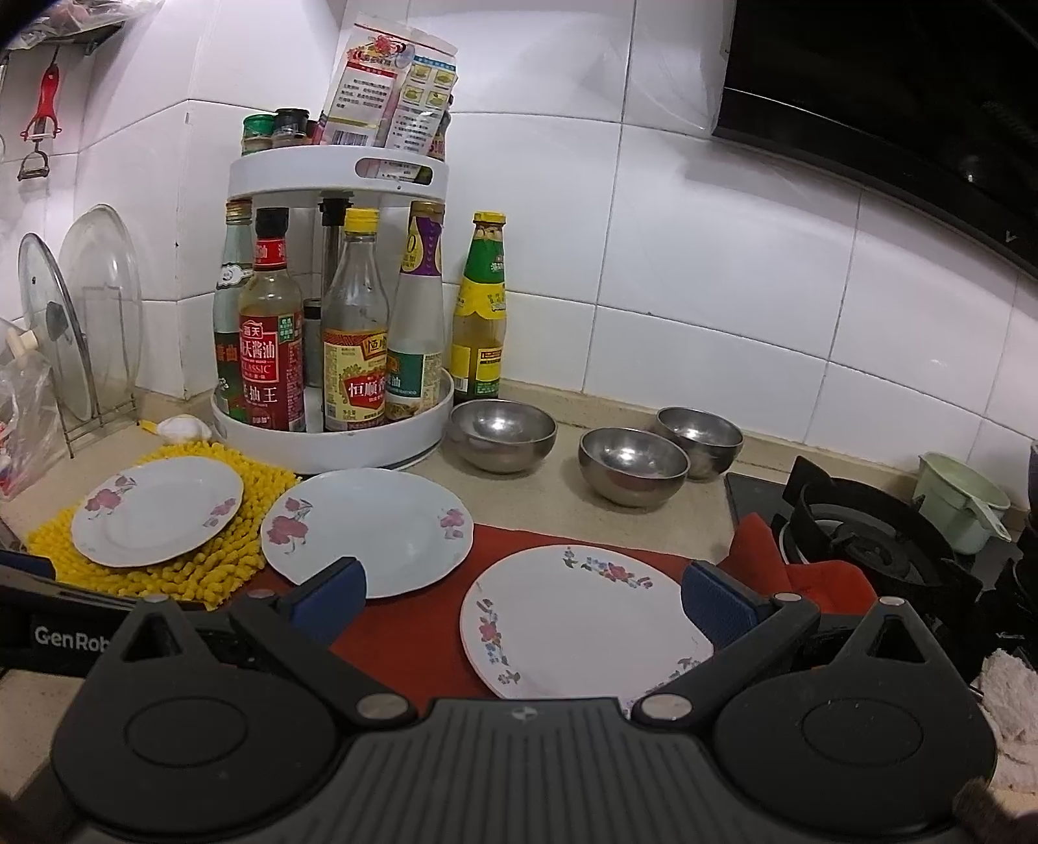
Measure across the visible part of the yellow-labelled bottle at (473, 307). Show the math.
True size ≈ 6.2 cm
Opposite edges: (456, 306), (505, 309)
Size in pixels = √((505 - 456)² + (309 - 306)²) = 49 px
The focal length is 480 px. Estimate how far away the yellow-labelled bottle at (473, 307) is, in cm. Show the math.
Distance from the camera = focal length · true size / size in pixels = 480 · 6.2 / 49 = 60.7 cm
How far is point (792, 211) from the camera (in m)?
0.495
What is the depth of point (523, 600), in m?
0.347
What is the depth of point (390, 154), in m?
0.370
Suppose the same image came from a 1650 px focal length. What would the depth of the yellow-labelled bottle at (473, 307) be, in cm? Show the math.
Distance from the camera = focal length · true size / size in pixels = 1650 · 6.2 / 49 = 208.8 cm
